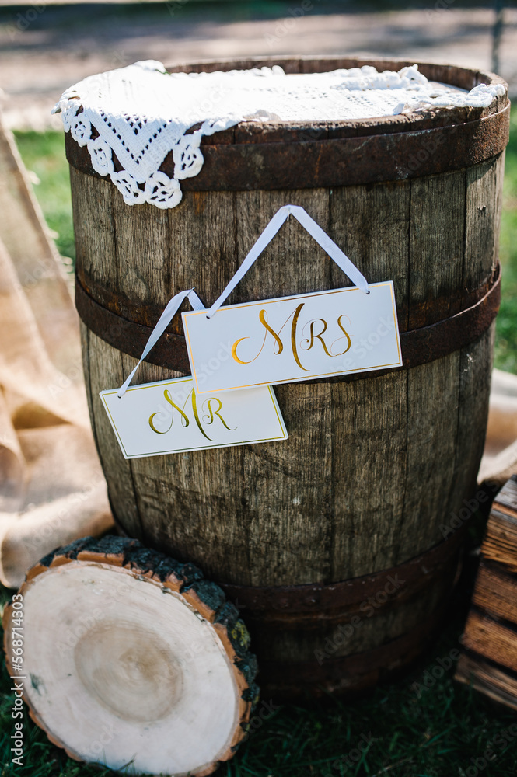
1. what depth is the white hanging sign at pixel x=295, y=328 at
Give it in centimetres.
119.2 centimetres
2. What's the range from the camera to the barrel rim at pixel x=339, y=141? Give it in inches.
44.4 inches
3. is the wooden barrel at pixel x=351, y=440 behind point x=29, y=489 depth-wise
No
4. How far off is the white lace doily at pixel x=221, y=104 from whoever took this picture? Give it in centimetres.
130.6 centimetres
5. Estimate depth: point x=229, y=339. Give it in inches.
47.4 inches
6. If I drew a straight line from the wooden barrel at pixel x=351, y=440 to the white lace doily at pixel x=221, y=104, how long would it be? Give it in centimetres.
46.5 centimetres
